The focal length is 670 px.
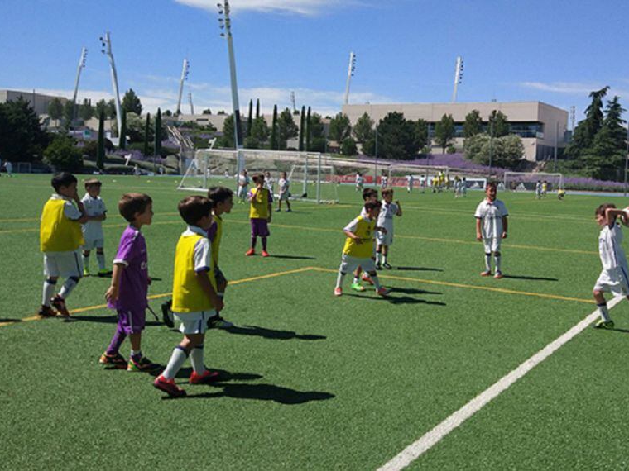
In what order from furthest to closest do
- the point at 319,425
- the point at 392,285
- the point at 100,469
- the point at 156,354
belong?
the point at 392,285 > the point at 156,354 > the point at 319,425 > the point at 100,469

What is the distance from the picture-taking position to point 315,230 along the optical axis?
21.1 m

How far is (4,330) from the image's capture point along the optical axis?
7920 millimetres

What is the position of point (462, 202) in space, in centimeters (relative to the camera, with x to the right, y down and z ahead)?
(944, -209, 4232)

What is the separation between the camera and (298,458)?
4578 mm

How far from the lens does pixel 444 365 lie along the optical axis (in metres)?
6.81

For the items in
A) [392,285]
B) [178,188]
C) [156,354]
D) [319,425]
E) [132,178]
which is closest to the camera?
[319,425]

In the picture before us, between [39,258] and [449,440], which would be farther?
[39,258]

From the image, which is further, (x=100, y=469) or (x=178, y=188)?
(x=178, y=188)

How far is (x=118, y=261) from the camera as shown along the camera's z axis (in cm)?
594

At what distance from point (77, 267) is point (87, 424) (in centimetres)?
380

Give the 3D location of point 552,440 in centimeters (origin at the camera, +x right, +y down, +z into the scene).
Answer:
(177, 152, 489)

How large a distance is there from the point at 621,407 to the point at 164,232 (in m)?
15.3

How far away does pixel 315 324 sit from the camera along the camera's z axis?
851 cm

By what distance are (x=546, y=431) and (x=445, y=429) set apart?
0.77 metres

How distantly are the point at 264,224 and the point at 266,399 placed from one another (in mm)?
9363

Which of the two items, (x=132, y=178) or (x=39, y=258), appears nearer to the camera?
(x=39, y=258)

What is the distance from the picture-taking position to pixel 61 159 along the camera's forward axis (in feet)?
232

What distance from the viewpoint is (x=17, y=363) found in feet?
21.8

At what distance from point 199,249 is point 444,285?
22.8 ft

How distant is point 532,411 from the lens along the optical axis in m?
5.50

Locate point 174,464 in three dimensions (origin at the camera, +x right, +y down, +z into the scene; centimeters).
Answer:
(-92, 151, 446)

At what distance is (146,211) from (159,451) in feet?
7.57
